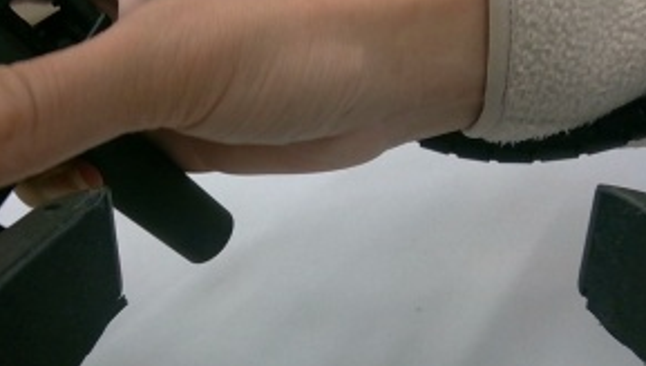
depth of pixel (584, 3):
11.7 centimetres
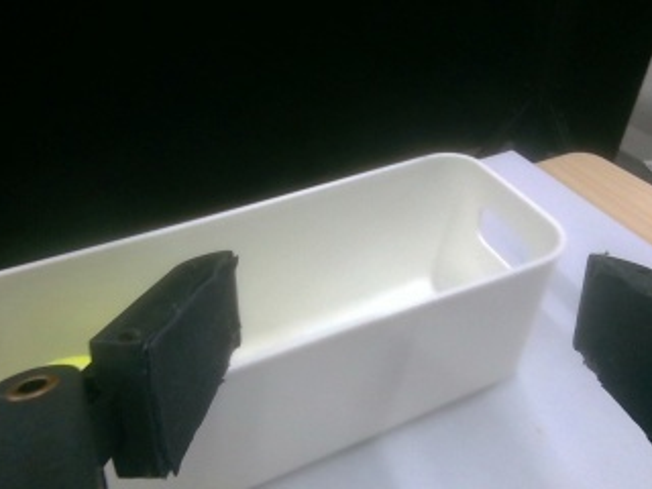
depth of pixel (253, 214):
22.5 centimetres
